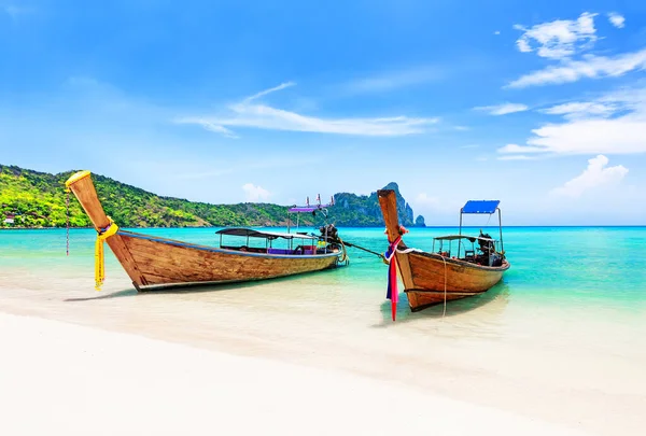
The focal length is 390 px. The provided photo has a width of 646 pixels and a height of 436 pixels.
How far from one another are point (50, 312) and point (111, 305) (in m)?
1.46

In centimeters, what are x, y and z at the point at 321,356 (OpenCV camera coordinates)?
(-3, 223, 633)

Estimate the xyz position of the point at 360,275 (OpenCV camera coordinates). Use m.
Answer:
(1.80, 2.76, 19.08)

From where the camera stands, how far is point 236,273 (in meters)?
14.0

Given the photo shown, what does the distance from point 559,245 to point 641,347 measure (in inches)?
1906

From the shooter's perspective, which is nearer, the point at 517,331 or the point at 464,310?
the point at 517,331

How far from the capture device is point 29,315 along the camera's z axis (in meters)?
8.68

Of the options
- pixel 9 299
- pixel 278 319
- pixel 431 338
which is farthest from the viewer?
pixel 9 299

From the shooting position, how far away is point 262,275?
50.0ft

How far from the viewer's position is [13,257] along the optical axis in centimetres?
2580

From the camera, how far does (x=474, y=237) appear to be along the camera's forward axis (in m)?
13.8

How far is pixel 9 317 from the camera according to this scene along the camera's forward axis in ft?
26.4

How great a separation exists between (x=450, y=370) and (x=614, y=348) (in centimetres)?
392

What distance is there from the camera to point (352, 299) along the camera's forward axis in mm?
12203

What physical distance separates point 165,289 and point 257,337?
21.2ft

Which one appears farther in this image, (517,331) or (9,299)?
(9,299)

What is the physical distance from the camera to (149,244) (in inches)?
461

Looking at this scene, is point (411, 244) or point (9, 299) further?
point (411, 244)

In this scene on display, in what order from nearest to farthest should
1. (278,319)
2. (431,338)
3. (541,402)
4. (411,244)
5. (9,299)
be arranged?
(541,402) < (431,338) < (278,319) < (9,299) < (411,244)

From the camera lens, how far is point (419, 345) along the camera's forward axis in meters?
7.23

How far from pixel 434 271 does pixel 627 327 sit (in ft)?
14.7

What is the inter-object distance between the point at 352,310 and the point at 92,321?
608cm

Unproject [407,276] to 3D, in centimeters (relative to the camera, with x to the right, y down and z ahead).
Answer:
(202, 139, 944)
